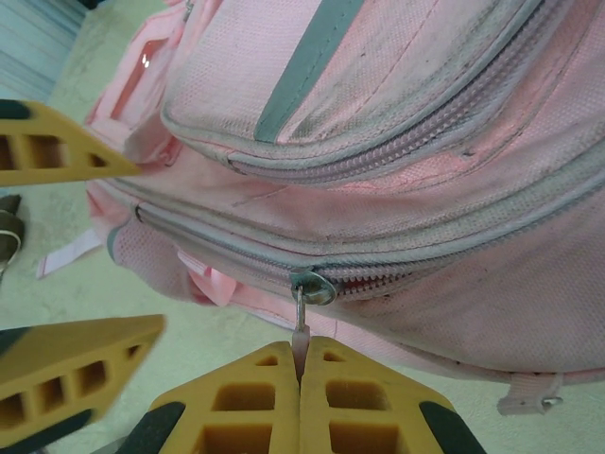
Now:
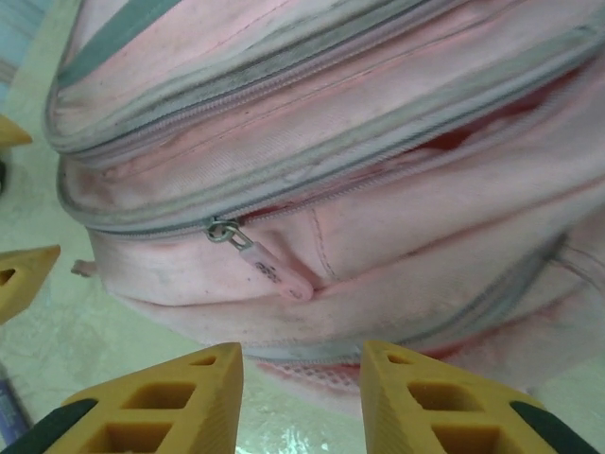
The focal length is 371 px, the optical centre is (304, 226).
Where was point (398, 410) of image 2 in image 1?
on the gripper
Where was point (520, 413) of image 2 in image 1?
on the gripper
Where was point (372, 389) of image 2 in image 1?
on the gripper
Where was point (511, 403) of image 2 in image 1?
on the gripper
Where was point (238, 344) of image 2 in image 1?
on the gripper
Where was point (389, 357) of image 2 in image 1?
on the gripper
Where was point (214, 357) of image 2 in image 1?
on the gripper
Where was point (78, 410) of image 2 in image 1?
on the gripper
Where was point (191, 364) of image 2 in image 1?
on the gripper
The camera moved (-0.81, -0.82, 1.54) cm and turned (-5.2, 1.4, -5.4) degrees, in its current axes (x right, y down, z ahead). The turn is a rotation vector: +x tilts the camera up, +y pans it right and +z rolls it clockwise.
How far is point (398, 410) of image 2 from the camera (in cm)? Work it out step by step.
Same point in image 1: it moves with the camera, so can't triangulate
Estimated depth: about 6.3 cm
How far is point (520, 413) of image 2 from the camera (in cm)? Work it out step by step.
Same point in image 1: it moves with the camera, so can't triangulate
Estimated depth: about 6.1 cm
